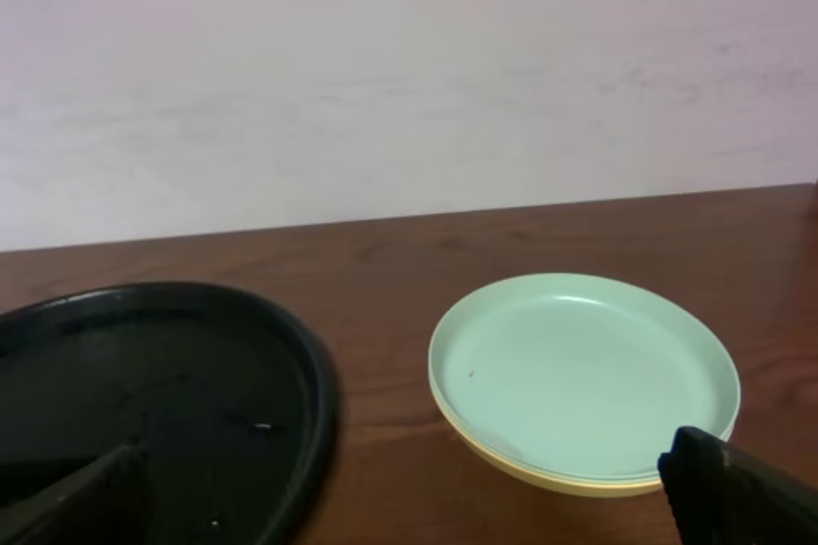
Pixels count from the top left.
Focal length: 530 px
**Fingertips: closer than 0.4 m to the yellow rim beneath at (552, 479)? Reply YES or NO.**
YES

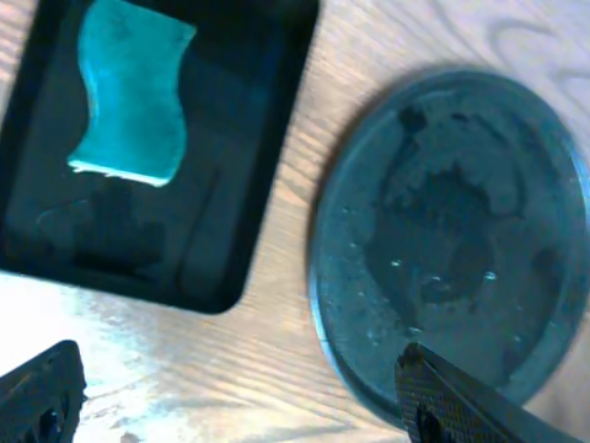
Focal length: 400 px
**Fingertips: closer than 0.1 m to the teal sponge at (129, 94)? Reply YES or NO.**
NO

